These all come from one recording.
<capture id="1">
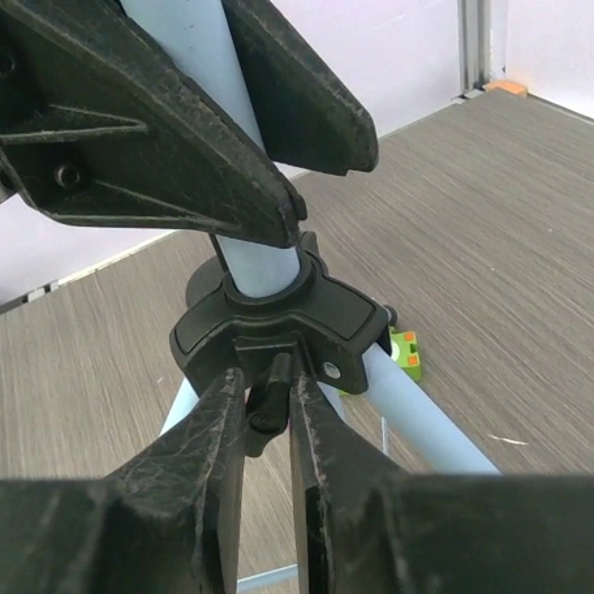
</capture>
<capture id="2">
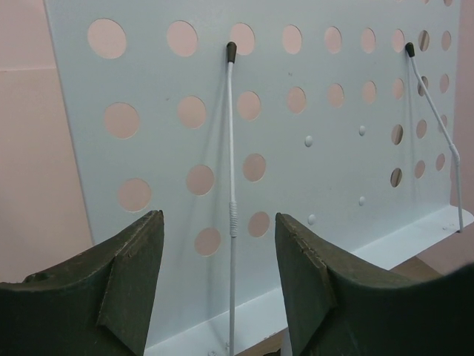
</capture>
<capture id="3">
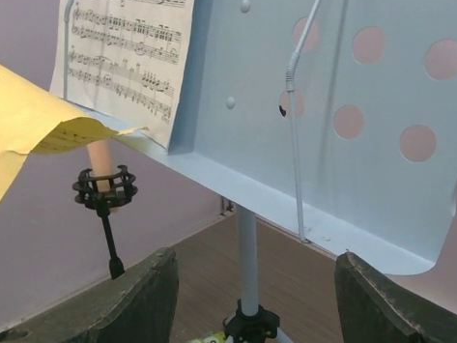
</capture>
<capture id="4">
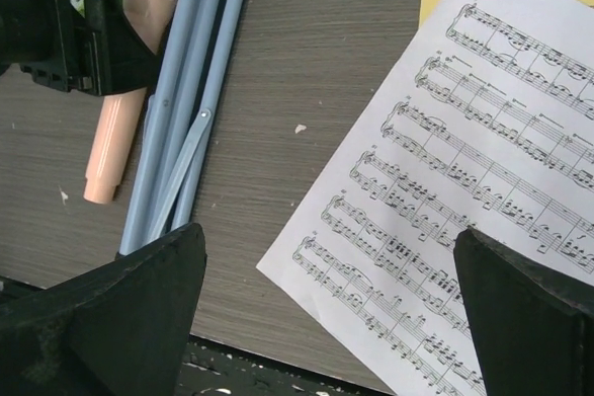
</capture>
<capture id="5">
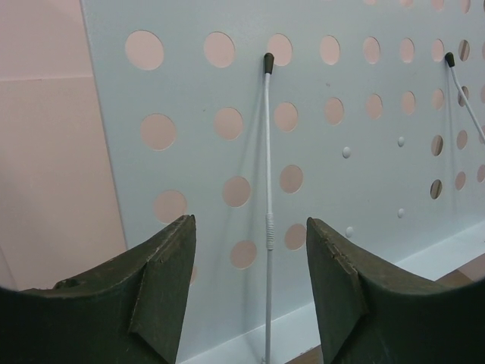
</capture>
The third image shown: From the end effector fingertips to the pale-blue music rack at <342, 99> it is 13.2 cm.
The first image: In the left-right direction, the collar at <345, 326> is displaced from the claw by 2.0 cm right.
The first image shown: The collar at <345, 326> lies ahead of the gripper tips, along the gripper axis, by 0.9 cm.
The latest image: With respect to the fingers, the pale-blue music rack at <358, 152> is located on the right.
